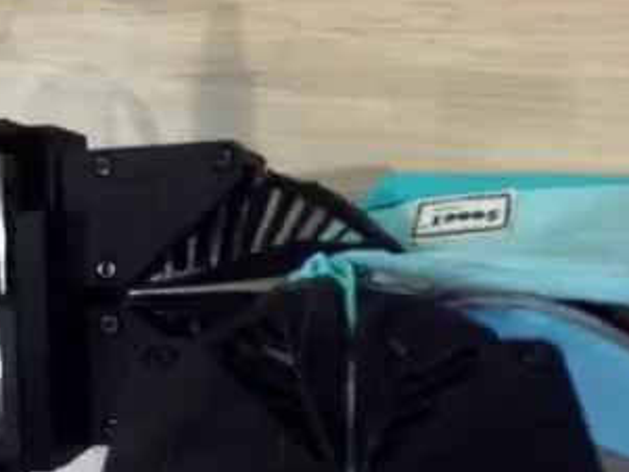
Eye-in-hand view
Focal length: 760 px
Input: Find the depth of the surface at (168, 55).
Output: About 0.368 meters
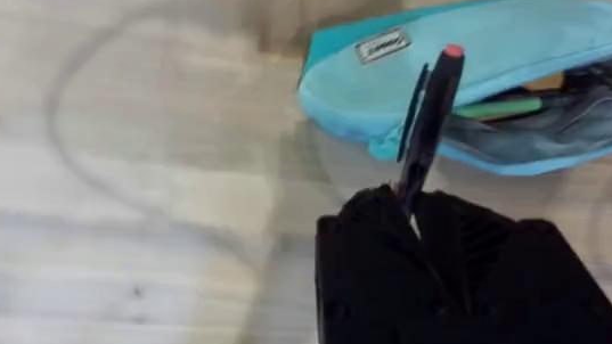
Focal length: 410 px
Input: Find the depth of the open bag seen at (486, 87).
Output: About 0.231 meters
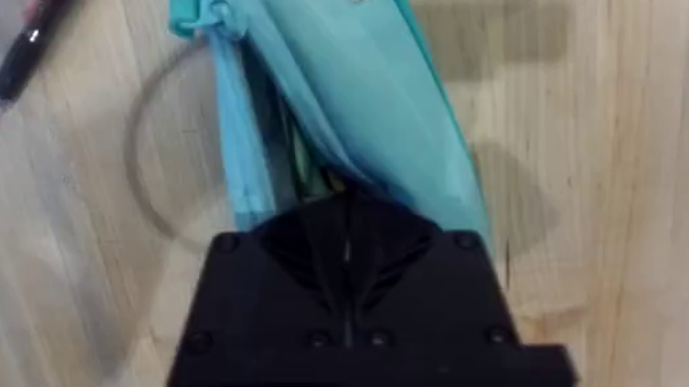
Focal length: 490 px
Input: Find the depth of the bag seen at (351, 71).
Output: About 0.184 meters
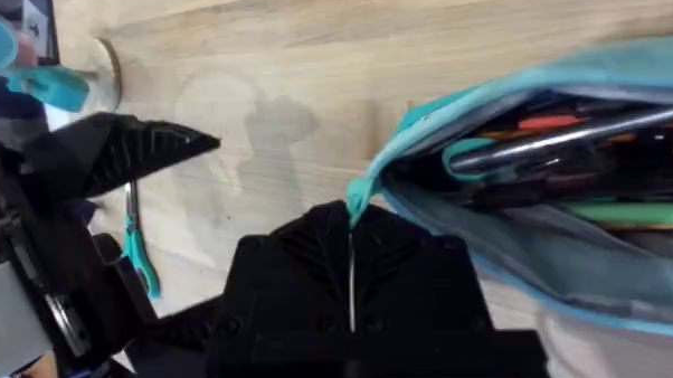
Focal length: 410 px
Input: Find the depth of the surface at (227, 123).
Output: About 0.413 meters
